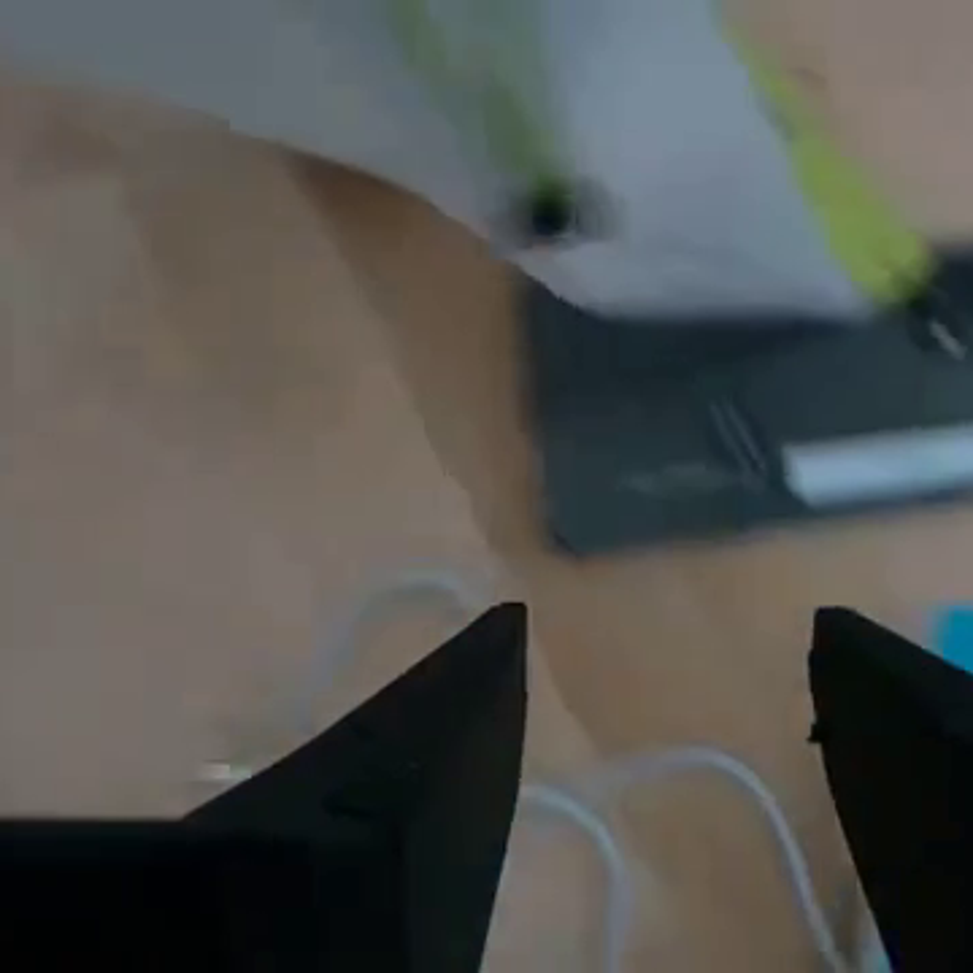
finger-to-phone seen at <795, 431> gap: 13.4 centimeters
